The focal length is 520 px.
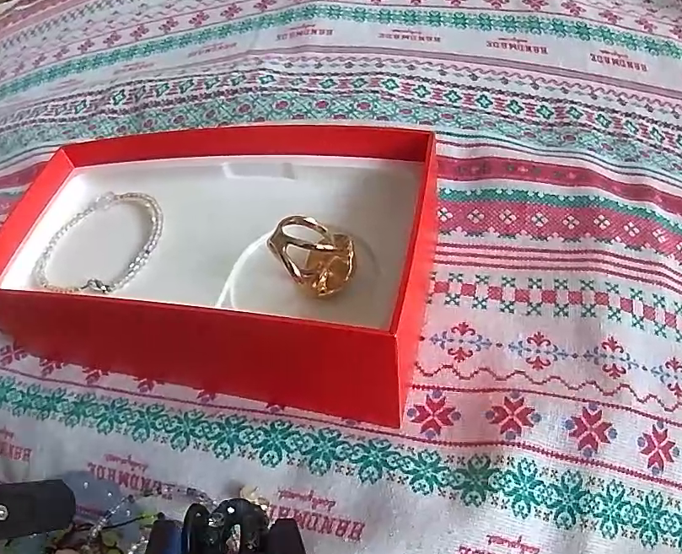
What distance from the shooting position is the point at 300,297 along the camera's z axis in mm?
174

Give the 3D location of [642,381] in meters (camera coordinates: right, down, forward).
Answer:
(0.114, 0.030, 0.169)

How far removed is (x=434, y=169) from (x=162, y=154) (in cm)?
12.1

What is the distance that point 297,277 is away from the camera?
17.5 cm

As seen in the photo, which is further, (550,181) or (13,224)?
(550,181)

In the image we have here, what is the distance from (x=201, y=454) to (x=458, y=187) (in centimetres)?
16.6

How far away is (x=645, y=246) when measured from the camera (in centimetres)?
20.5

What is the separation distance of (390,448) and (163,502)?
0.272 ft

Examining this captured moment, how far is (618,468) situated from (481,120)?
0.603 feet

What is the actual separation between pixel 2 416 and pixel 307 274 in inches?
6.12

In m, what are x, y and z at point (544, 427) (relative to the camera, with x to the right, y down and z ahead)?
(0.070, 0.046, 0.160)

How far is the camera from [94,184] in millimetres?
232

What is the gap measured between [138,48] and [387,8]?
0.203m

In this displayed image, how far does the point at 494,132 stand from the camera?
25.6 centimetres

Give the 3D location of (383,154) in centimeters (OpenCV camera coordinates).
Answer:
(1.8, -4.8, 20.0)

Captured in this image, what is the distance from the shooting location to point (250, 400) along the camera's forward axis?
0.188 m

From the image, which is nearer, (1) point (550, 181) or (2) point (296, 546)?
(2) point (296, 546)

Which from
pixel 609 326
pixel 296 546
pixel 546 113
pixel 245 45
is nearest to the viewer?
pixel 296 546

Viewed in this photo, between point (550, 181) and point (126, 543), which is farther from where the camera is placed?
point (550, 181)

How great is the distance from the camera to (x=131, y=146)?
225mm

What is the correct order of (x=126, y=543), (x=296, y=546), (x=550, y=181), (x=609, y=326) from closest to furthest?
(x=296, y=546), (x=126, y=543), (x=609, y=326), (x=550, y=181)

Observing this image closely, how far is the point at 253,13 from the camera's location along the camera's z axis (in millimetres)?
370

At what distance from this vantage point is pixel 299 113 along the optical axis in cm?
27.4
